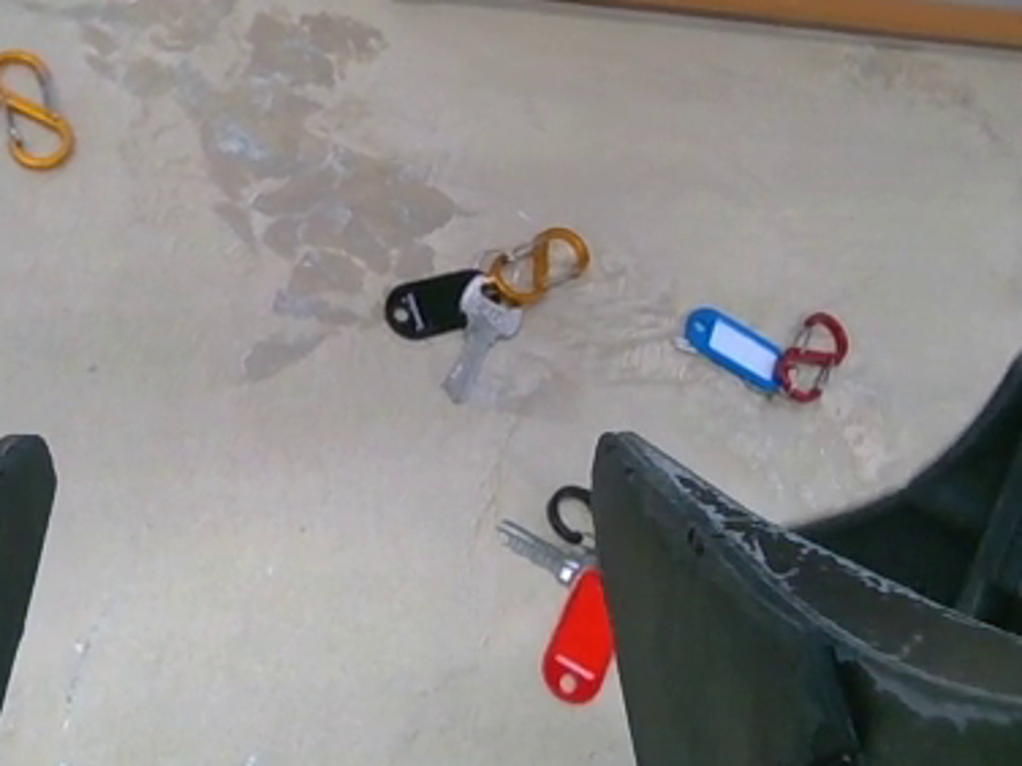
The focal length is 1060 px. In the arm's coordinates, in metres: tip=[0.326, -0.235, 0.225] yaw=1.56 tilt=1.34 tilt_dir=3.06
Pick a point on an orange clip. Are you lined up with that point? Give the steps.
Orange clip: at (17, 107)
Going straight down, the gripper lands at: (150, 676)
Offset right in the image ~ -0.068 m
Offset up in the image ~ 0.194 m
Image right, in the arm's axes = (cos(yaw), sin(yaw)) = (cos(1.56), sin(1.56)) = (0.011, 1.000)
Image up, in the arm's axes = (-sin(yaw), cos(yaw)) = (-1.000, 0.011)
Move = offset right * image right + offset up * image up = -0.068 * (0.011, 1.000) + 0.194 * (-1.000, 0.011) = (-0.195, -0.066) m
Target = tip + move = (0.326, -0.235) + (-0.195, -0.066) = (0.131, -0.301) m
Distance to move = sqrt((-0.195)**2 + (-0.066)**2) = 0.206 m
Lined up (within 0.02 m)? 0.206 >= 0.02, so no
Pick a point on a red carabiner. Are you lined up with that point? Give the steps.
Red carabiner: at (803, 354)
Going straight down, the gripper lands at: (150, 676)
Offset right in the image ~ 0.259 m
Offset up in the image ~ 0.136 m
Image right, in the arm's axes = (cos(yaw), sin(yaw)) = (cos(1.56), sin(1.56)) = (0.011, 1.000)
Image up, in the arm's axes = (-sin(yaw), cos(yaw)) = (-1.000, 0.011)
Move = offset right * image right + offset up * image up = 0.259 * (0.011, 1.000) + 0.136 * (-1.000, 0.011) = (-0.133, 0.260) m
Target = tip + move = (0.326, -0.235) + (-0.133, 0.260) = (0.193, 0.025) m
Distance to move = sqrt((-0.133)**2 + 0.260**2) = 0.292 m
Lined up (within 0.02 m)? 0.292 >= 0.02, so no
